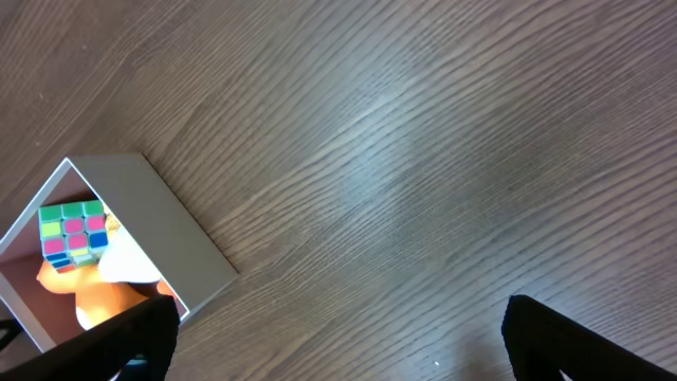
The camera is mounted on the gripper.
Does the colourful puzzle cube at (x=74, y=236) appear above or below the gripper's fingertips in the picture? Above
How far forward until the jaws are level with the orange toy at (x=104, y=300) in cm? 21.6 centimetres
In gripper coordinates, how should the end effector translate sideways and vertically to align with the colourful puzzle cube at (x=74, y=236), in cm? Left: 28.3 centimetres / down: 12.8 centimetres
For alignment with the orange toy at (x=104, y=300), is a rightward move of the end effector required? No
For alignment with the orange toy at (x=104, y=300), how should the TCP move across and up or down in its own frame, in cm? Left: 25.6 centimetres / down: 19.5 centimetres
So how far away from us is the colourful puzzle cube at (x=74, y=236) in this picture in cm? 36.7 centimetres
